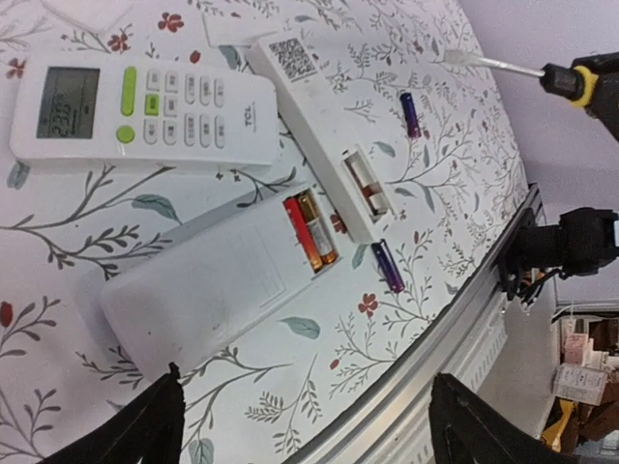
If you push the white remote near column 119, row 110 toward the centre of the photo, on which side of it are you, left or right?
left
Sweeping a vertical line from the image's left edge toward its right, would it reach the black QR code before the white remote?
no
